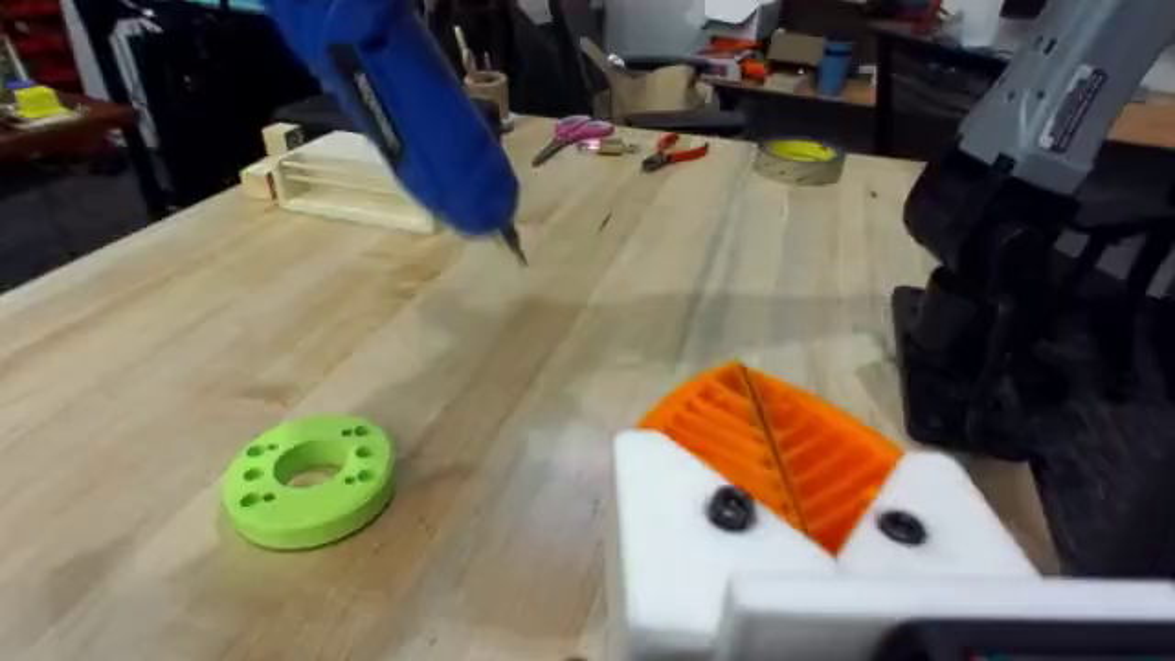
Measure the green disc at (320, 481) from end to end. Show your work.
Physical span ≈ 8.7 cm
Edges: (223, 481), (391, 481)
Apparent span = 391 - 223 = 168 px
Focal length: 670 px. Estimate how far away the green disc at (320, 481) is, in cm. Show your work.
Depth = focal length · physical span / apparent span = 670 · 8.7 / 168 = 34.7 cm
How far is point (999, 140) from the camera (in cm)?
37.2
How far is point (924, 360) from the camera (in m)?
0.471
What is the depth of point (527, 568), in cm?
33.5
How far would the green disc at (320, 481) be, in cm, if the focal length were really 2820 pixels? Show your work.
Depth = focal length · physical span / apparent span = 2820 · 8.7 / 168 = 146.0 cm
